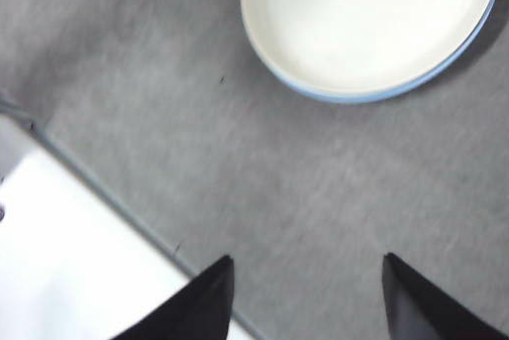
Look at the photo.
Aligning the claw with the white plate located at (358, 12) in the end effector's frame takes 4.4 centimeters right and 5.4 centimeters up.
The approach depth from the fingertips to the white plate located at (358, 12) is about 28.6 centimeters.
